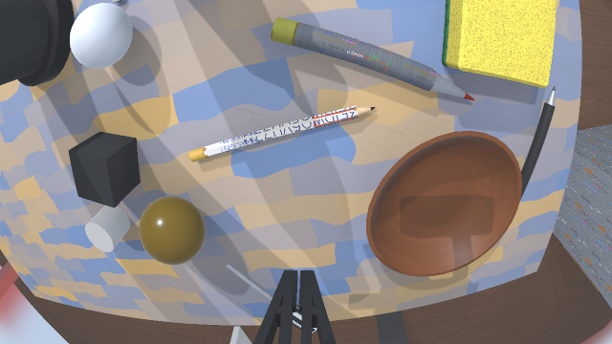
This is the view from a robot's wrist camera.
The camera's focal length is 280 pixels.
The cap @ (107, 227) vs the pen @ (538, 139): is the first one nearer the camera? Answer: No
Tell me the distance from the camera to point (135, 86). Answer in centimeters. Leave out the unit. Answer: 16.5
The bowl @ (444, 204) and the ball @ (172, 230): distance, in centimeters? Leave out the unit. Answer: 19.3
Tell me the distance from the viewpoint to the pencil @ (279, 132). Answer in centimeters. Leave out the unit. Answer: 17.0
Which is nearer to us in this shot, the ball @ (172, 230) or the marker @ (362, 55)? Answer: marker
What's the camera's distance to the cube @ (105, 167), in centimeters? Leave out the unit. Answer: 15.1
Report the depth value at the bowl @ (444, 204). Answer in centimeters. Leave out the unit. Answer: 19.2
Between point (399, 338) and point (254, 269), what's the distance, in centimeters? Leave out the unit. Answer: 150.1
